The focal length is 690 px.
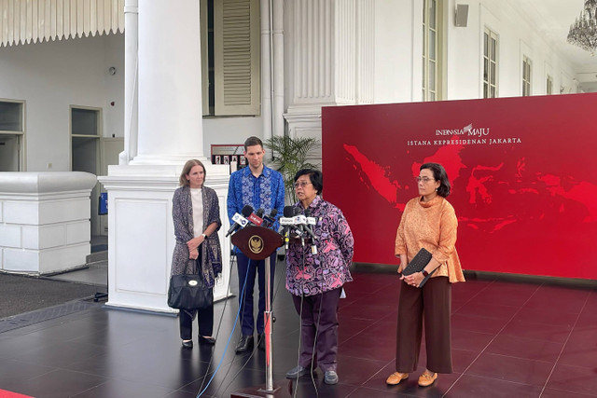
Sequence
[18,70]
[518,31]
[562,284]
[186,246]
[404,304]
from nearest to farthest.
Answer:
[404,304] → [186,246] → [562,284] → [18,70] → [518,31]

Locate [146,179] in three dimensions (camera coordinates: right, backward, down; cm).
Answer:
(-137, -624, -18)

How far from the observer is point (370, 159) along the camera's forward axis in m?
8.28

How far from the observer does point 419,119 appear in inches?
312

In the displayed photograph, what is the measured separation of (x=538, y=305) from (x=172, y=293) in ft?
11.8

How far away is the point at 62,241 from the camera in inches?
342

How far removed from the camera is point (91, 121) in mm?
12672

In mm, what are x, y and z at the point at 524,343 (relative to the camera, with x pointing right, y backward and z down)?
(1718, -5234, 1098)

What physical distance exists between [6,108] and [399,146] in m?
6.92

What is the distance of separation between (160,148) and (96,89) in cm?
685

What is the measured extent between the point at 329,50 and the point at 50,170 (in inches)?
221

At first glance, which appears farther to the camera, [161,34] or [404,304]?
[161,34]

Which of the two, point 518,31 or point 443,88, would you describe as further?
point 518,31

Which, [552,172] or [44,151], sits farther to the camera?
[44,151]

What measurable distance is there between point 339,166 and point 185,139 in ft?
8.47

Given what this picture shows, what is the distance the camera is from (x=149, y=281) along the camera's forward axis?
6.37 metres

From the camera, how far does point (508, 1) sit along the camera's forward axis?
16.6 m

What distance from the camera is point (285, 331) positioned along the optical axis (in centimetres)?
562

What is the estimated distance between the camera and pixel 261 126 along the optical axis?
31.1 feet

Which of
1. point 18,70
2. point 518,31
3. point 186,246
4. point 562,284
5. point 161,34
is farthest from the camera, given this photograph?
point 518,31

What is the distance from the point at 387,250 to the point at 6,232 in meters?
4.76

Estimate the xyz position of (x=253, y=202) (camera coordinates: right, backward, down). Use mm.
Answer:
(-331, -5035, 27)

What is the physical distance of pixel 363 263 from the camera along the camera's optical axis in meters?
8.84
